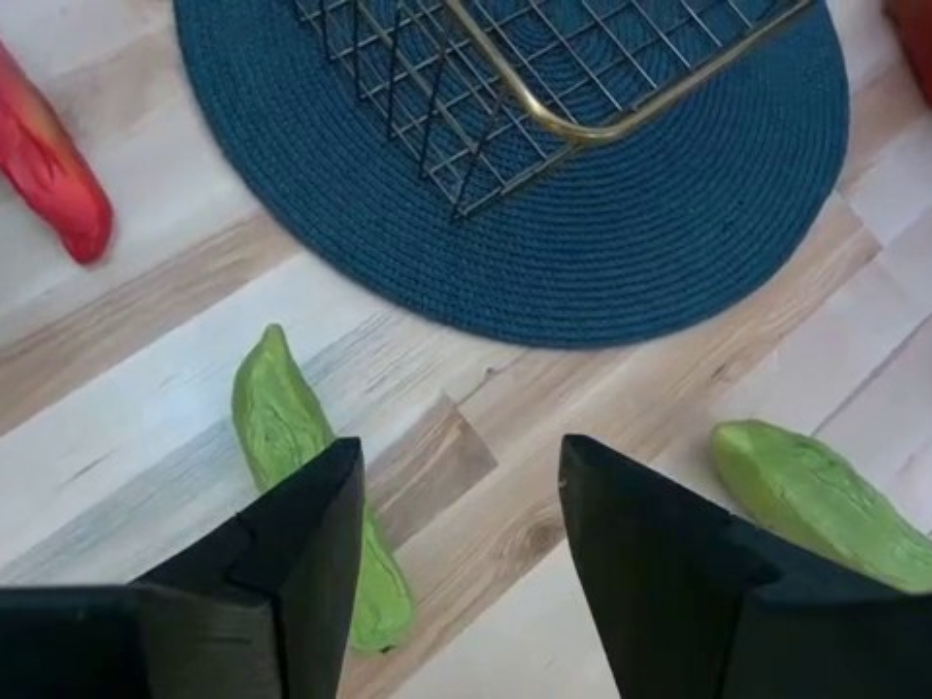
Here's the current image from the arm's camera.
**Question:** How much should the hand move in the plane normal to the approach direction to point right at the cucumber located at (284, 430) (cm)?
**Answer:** 5.5 cm left, 5.0 cm down

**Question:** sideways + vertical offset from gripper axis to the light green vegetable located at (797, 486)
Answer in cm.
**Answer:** 15.8 cm right, 8.8 cm down

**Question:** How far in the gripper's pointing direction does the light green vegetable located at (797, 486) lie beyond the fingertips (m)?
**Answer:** roughly 0.137 m

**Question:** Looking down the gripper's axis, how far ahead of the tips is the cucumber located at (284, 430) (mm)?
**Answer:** roughly 113 mm

